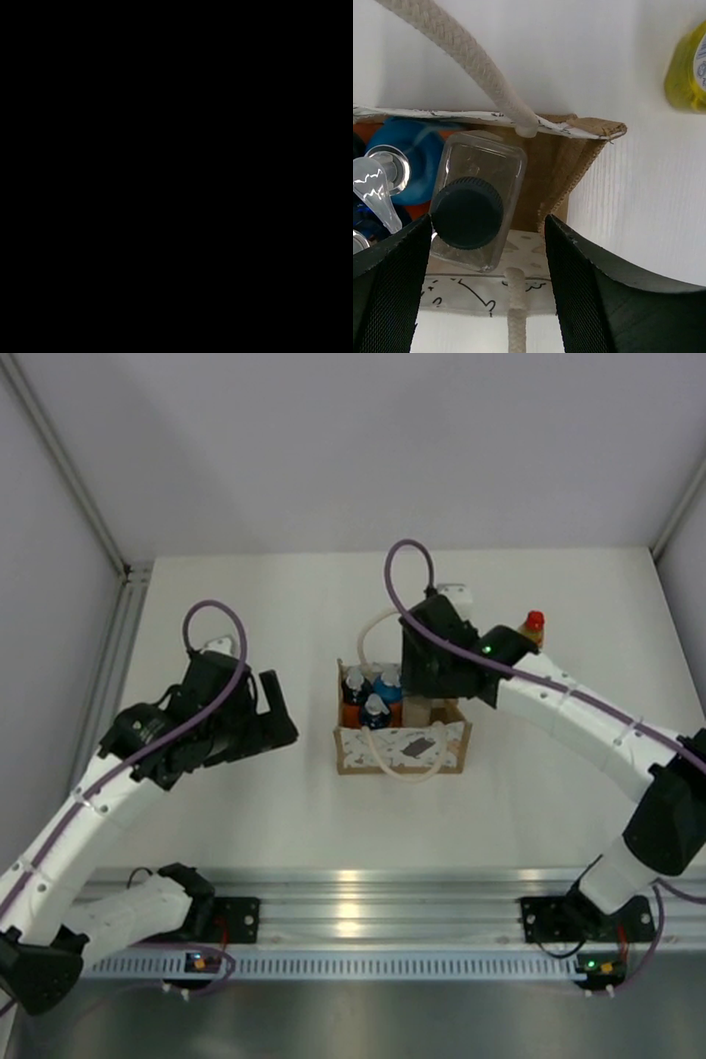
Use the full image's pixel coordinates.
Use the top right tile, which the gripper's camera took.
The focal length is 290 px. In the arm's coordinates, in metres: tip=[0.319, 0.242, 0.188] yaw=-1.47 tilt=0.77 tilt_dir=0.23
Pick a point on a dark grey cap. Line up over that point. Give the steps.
Dark grey cap: pixel (471, 209)
Going straight down, the gripper lands at: (486, 218)
Gap right in the image ~ -0.005 m
Gap up in the image ~ 0.008 m
Image right, in the arm's axes = (cos(yaw), sin(yaw)) = (cos(-1.47), sin(-1.47)) = (0.101, -0.995)
Image up, in the arm's axes = (-sin(yaw), cos(yaw)) = (0.995, 0.101)
Move = gap right * image right + gap up * image up = -0.005 * (0.101, -0.995) + 0.008 * (0.995, 0.101) = (0.007, 0.006) m
Target = tip + move = (0.319, 0.242) + (0.007, 0.006) = (0.326, 0.248) m
Distance to move = sqrt(0.007**2 + 0.006**2) = 0.009 m
Lined up to begin with (within 0.02 m)? 0.009 < 0.02, so yes
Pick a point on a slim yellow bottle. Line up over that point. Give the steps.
Slim yellow bottle: pixel (704, 66)
Going straight down, the gripper lands at: (486, 218)
Gap right in the image ~ 0.159 m
Gap up in the image ~ 0.104 m
Image right, in the arm's axes = (cos(yaw), sin(yaw)) = (cos(-1.47), sin(-1.47)) = (0.101, -0.995)
Image up, in the arm's axes = (-sin(yaw), cos(yaw)) = (0.995, 0.101)
Move = gap right * image right + gap up * image up = 0.159 * (0.101, -0.995) + 0.104 * (0.995, 0.101) = (0.120, -0.148) m
Target = tip + move = (0.319, 0.242) + (0.120, -0.148) = (0.439, 0.094) m
Distance to move = sqrt(0.120**2 + (-0.148)**2) = 0.191 m
Lined up to begin with (within 0.02 m)? 0.191 >= 0.02, so no
